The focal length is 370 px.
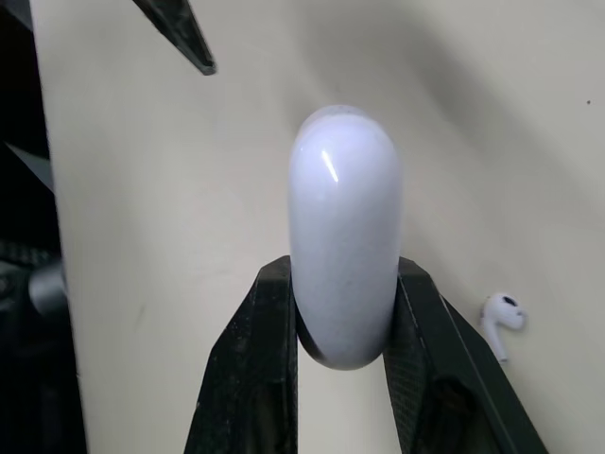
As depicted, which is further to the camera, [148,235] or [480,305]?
[148,235]

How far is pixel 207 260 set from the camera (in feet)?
0.69

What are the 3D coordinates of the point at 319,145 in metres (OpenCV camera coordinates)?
(0.003, -0.015, 0.065)

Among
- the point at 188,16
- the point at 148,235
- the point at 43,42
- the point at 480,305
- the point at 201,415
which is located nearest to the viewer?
the point at 201,415

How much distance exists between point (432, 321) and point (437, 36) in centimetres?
22.9

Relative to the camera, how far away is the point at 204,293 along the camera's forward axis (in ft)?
0.66

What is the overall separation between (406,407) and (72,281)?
221mm

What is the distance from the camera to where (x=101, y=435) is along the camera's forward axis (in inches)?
7.28

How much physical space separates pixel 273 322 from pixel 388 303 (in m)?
0.02

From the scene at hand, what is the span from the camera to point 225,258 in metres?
0.21

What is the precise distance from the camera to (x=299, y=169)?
67 mm

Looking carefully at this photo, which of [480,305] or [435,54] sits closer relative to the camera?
[480,305]

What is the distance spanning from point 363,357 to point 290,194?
0.04 meters

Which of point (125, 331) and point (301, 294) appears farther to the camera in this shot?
point (125, 331)

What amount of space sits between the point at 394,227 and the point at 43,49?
366mm

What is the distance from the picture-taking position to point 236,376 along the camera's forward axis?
60mm

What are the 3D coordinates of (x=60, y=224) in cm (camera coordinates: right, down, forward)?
(-15.9, -0.2, 23.9)

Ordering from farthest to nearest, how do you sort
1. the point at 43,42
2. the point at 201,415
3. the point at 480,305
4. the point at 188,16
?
the point at 43,42, the point at 480,305, the point at 188,16, the point at 201,415

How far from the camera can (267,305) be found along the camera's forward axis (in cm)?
6.9

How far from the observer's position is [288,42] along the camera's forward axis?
0.839 ft

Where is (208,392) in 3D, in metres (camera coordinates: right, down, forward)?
(-0.016, 0.027, 0.060)

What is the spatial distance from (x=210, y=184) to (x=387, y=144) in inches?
6.95

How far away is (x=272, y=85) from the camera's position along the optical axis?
0.805 ft
